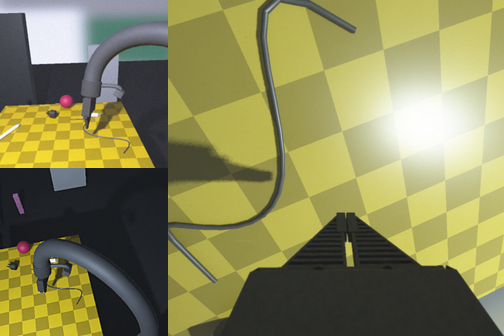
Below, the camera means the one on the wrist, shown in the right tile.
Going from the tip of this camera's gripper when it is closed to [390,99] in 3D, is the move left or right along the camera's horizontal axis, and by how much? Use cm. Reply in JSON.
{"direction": "right", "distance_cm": 4.6}

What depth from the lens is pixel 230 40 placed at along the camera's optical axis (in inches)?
5.65

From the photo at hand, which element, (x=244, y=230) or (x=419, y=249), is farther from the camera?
(x=419, y=249)

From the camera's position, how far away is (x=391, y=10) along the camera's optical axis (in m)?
0.162

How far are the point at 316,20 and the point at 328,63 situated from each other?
0.099 feet

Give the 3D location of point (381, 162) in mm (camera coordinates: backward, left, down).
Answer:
(-220, -52, -6)

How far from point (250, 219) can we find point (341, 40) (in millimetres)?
191

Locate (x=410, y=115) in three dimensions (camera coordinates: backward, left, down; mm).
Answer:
(-205, -78, -55)

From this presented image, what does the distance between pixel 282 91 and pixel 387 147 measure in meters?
0.121

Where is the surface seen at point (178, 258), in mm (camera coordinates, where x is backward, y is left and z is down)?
(-204, 164, 94)

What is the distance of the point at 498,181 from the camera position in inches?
11.16

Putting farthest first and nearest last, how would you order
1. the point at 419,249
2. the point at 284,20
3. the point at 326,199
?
the point at 419,249 → the point at 326,199 → the point at 284,20

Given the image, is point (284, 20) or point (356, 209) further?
point (356, 209)

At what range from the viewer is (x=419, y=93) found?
19.8 cm

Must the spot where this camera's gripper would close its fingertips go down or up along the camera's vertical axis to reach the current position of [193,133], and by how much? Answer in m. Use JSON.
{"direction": "up", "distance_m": 0.068}

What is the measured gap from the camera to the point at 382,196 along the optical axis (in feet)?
0.787

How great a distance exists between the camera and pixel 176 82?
14.5 cm

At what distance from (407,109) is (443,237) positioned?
0.219 metres

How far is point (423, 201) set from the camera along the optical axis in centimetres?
26.2

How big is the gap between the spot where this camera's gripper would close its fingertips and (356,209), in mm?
86

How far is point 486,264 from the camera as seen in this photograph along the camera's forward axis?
373 mm

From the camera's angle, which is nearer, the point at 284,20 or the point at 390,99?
the point at 284,20

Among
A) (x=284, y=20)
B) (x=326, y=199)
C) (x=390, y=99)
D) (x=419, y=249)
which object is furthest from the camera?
(x=419, y=249)

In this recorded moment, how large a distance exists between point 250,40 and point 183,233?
189 millimetres

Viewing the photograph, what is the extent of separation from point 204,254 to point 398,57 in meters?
0.279

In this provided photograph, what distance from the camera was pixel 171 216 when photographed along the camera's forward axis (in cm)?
18.5

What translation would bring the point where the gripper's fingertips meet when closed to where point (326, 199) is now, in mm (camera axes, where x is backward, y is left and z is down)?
(-66, 18, -4)
